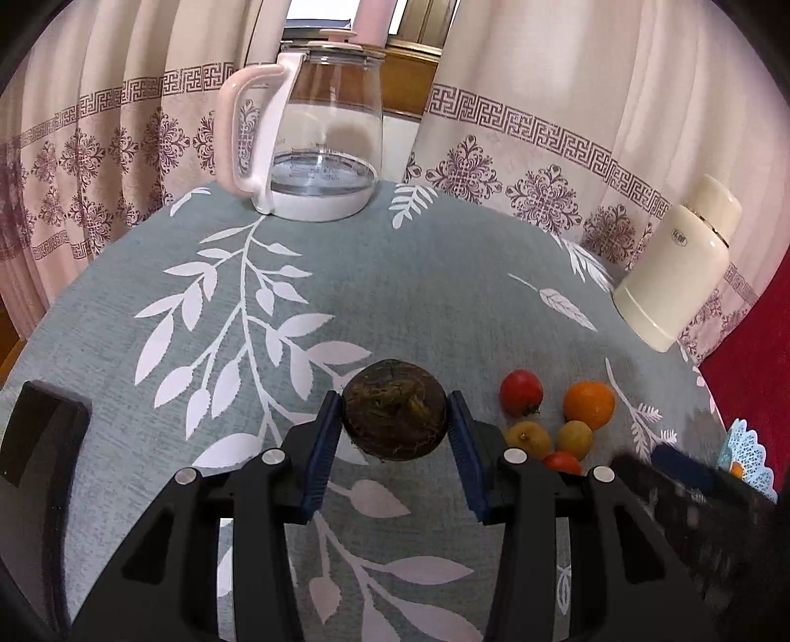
<question>What's the dark brown fruit at (x=393, y=404)'s width? (Unit: cm) No need to be exact. Format: JSON</question>
<answer>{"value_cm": 4}</answer>
<question>What distance is the smaller orange at (x=588, y=402) from the camera at? (Unit: cm) No need to be exact. Format: JSON</question>
<answer>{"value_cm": 17}</answer>
